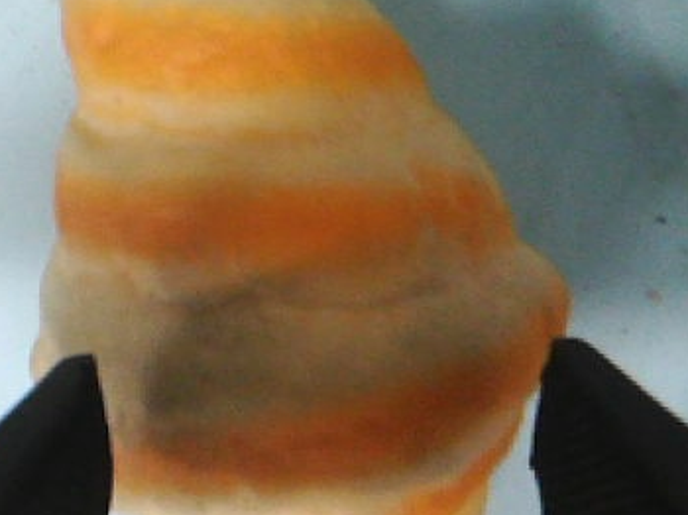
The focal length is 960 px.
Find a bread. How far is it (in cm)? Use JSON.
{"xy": [307, 297], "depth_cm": 13.2}
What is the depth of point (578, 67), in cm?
18.5
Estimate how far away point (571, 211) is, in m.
0.19
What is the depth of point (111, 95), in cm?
13.5
